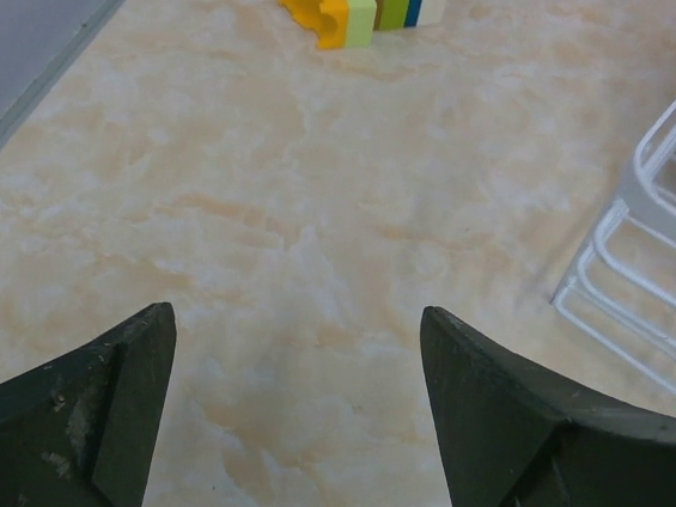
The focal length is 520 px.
1. How much more depth does the spot at pixel (457, 110) have than the marbled table at (256, 194)?
(A) 5 centimeters
(B) 7 centimeters
(C) 16 centimeters
(D) 11 centimeters
A
2. What's the distance from my viewpoint to the spot at pixel (4, 440)?
(A) 2 centimeters
(B) 3 centimeters
(C) 6 centimeters
(D) 1 centimeter
C
3. i need the depth for the spot at pixel (66, 124)
(A) 31 centimeters
(B) 46 centimeters
A
4. Tell me: the spot at pixel (202, 432) or the spot at pixel (159, 31), which is nearer the camera?
(A) the spot at pixel (159, 31)
(B) the spot at pixel (202, 432)
B
5. Camera distance of the spot at pixel (376, 438)?
(A) 37 centimeters
(B) 23 centimeters
(C) 9 centimeters
(D) 15 centimeters
B
6. The spot at pixel (451, 305) is how far from the camera?
(A) 17 centimeters
(B) 27 centimeters
B
